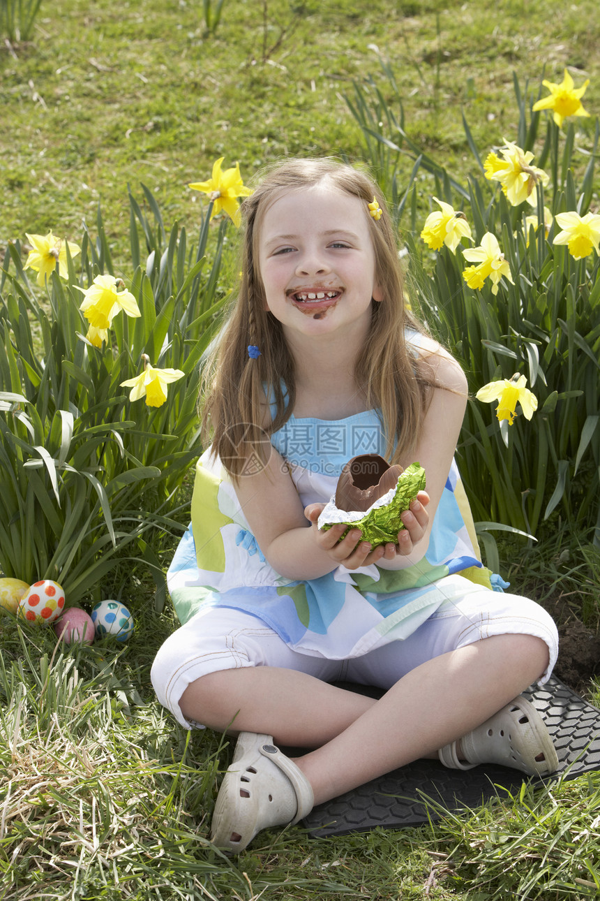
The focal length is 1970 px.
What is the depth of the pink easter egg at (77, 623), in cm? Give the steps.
Edges: (54, 625), (94, 625)
Real size ≈ 4.5 cm
Size in the image = 94 - 54 = 40 px
Distance from the camera = focal length · real size / size in the image = 1970 · 4.5 / 40 = 221.6 cm
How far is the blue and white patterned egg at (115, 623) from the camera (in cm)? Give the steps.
Edges: (92, 620), (132, 620)
Real size ≈ 4.7 cm
Size in the image = 132 - 92 = 40 px
Distance from the camera = focal length · real size / size in the image = 1970 · 4.7 / 40 = 231.5 cm
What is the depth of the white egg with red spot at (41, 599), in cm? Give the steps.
Edges: (19, 602), (65, 602)
Real size ≈ 5.2 cm
Size in the image = 65 - 19 = 46 px
Distance from the camera = focal length · real size / size in the image = 1970 · 5.2 / 46 = 222.7 cm
